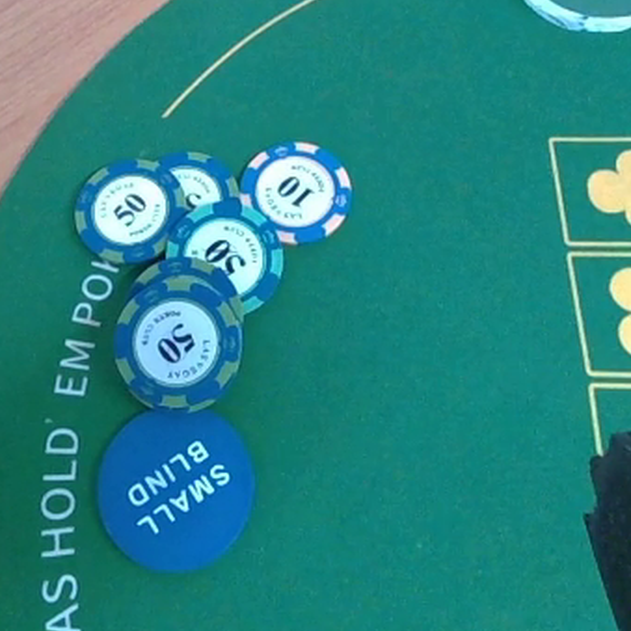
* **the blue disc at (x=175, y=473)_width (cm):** 4.8
